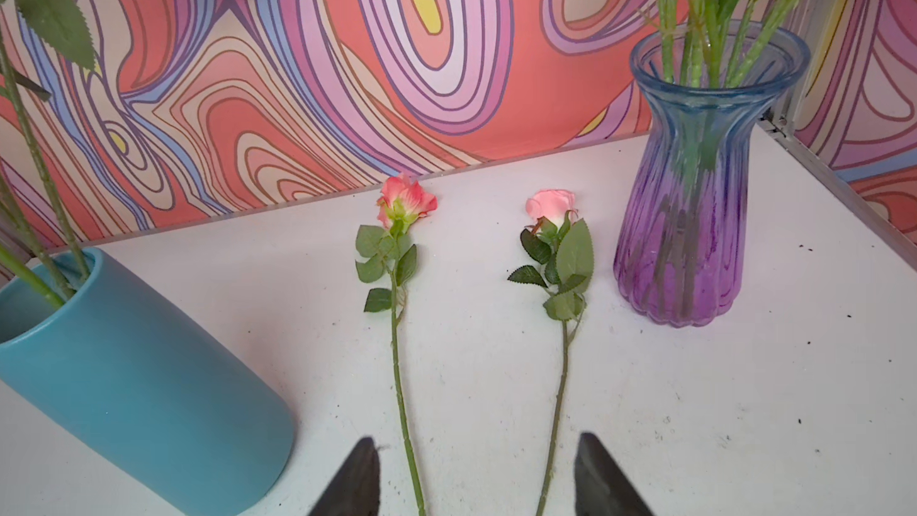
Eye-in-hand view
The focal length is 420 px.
If the blue vase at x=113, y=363 is to end up where the rose at x=403, y=203 is now, must it go left or right in the camera view? -> right
With only the camera's flash lighting them and equally reflective surfaces, which should I tell someone will look dimmer, the blue vase or the rose at x=403, y=203? -> the rose
Calling sorted(objects, key=lambda o: o.y) on pixel coordinates with y pointing down, which is first, the rose at x=403, y=203 or the blue vase? -> the rose
Which way should the blue vase slide to get closer to the centre of the photo, left or right? -> right
